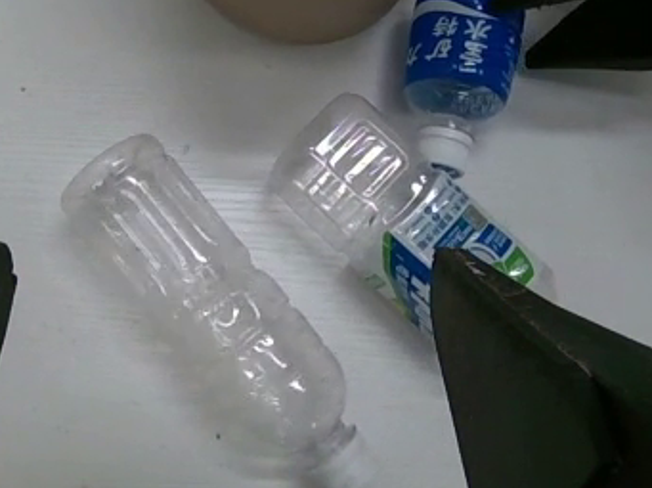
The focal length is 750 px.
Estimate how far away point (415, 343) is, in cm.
42.6
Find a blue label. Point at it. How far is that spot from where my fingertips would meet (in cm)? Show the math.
Where the fingertips would meet: pixel (216, 262), depth ~ 14.9 cm
Blue label: pixel (469, 46), depth ~ 41.9 cm
Ahead = object depth - fingertip depth = 41.9 - 14.9 = 27.0 cm
Right of the fingertips ~ 13.2 cm
Down from the fingertips ~ -9.0 cm
Total distance = sqrt(ahead**2 + right**2 + down**2) = sqrt(27.0**2 + 13.2**2 + (-9.0)**2) = 31.4 cm
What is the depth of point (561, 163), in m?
0.466
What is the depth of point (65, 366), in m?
0.406
